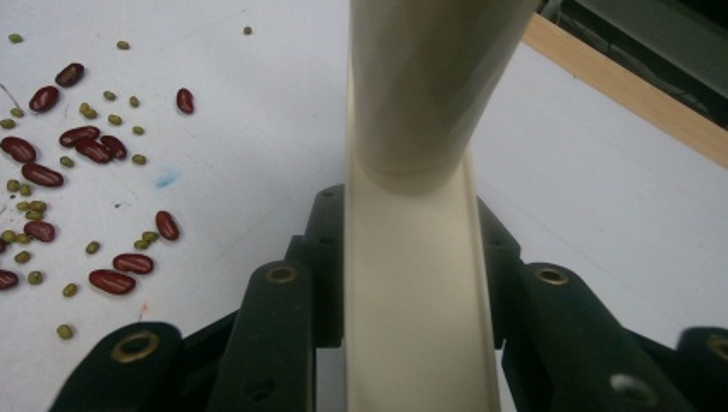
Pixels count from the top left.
Does the point at x=141, y=201 sit beyond the 110 millimeters mark from the camera? (Y/N)
Answer:
Y
How much distance separates the camera from the point at x=586, y=306, in millimeters?
Answer:
about 63 millimeters
Quick check: how far is the point at x=586, y=83 from the point at x=232, y=102, in millimeters?
Answer:
about 262 millimeters
Which is at less depth: the point at x=102, y=232 or the point at x=232, y=102?
Answer:
the point at x=102, y=232
What's the camera's distance to the point at x=586, y=83, in millimeters?
Answer:
about 289 millimeters
